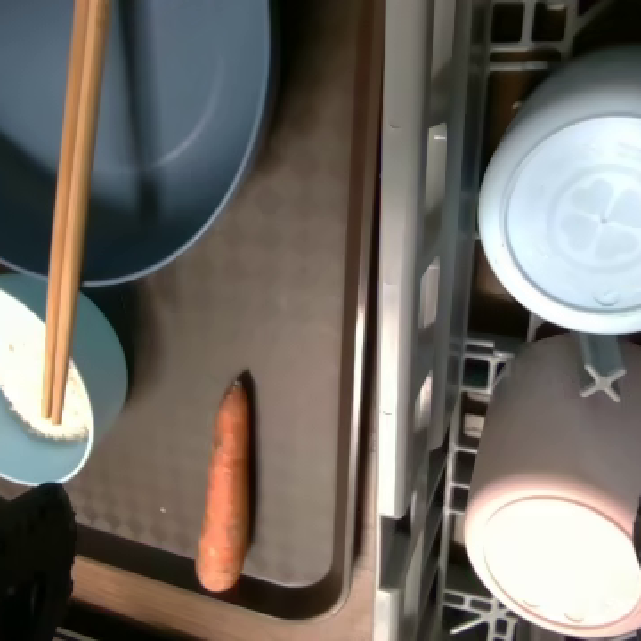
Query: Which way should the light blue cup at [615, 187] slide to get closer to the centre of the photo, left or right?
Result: Left
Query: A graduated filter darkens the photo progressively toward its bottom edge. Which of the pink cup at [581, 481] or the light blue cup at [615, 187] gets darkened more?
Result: The pink cup
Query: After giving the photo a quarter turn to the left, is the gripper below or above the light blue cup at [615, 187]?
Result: Below
